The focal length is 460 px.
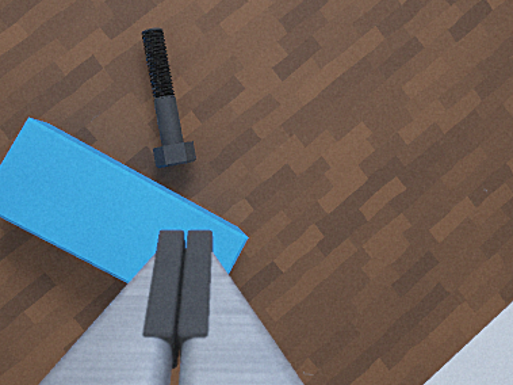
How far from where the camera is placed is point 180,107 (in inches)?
9.61

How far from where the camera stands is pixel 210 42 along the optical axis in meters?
0.245

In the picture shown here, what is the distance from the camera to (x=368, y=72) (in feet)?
0.865

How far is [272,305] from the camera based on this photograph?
0.861 ft

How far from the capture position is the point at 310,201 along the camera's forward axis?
26.3 centimetres

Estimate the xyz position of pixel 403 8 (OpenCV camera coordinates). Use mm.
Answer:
(86, -107, 265)

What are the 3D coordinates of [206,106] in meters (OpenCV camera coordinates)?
(-0.028, -0.048, 0.247)

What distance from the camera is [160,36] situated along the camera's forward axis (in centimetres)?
22.7

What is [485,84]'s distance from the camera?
0.278 m

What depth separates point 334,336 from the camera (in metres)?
0.271

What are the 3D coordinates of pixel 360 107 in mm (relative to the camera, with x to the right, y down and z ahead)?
(59, -49, 264)

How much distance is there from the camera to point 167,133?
0.752 ft
